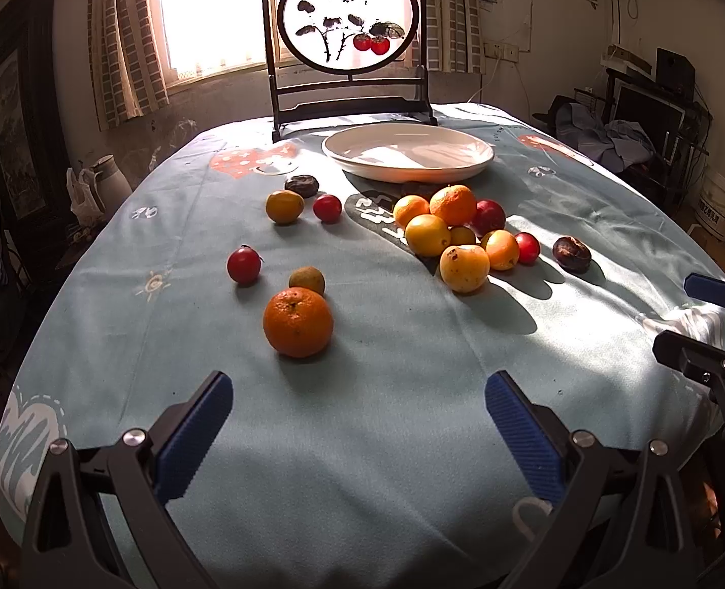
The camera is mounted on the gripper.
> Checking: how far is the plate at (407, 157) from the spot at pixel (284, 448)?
430 millimeters.
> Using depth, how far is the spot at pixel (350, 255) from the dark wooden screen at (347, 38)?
560 millimeters.
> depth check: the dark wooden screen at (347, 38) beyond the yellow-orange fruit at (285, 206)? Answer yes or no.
Yes.
